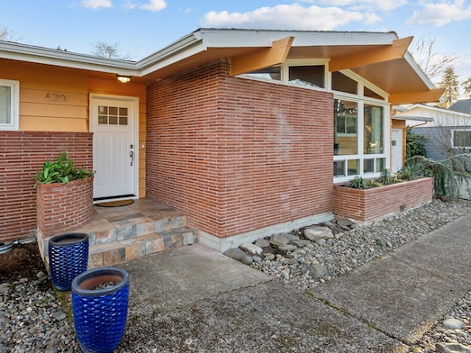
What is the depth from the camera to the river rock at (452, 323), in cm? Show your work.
Edges: (442, 323), (463, 325)
Real span parallel to the image plane ≈ 18.9 cm
Span in pixels = √((463 - 442)² + (325 - 323)²) = 21 px
Focal length ≈ 300 px
Depth = focal length · real span / span in pixels = 300 · 18.9 / 21 = 270.0 cm
